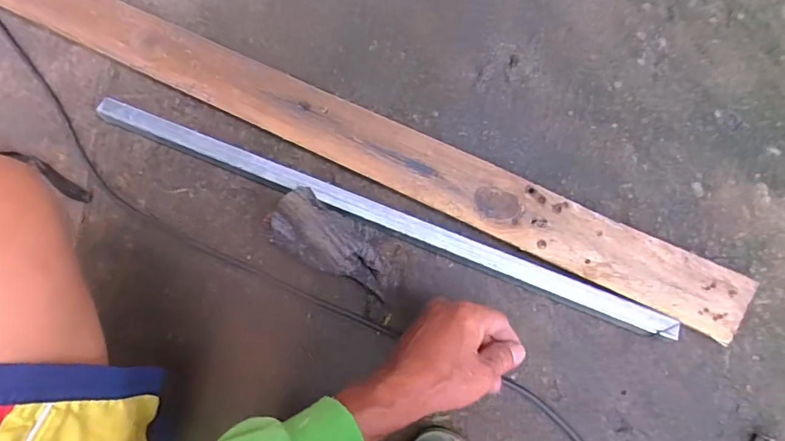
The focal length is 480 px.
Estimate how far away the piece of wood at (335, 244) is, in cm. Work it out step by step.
Edge pixels: (270, 214), (386, 285)
Actual span: about 13.0 cm
Span in the image = sqrt((386 - 270)^2 + (285 - 214)^2) = 136 px
Distance from the camera = focal length * actual span / span in the image = 480 * 13.0 / 136 = 45.9 cm
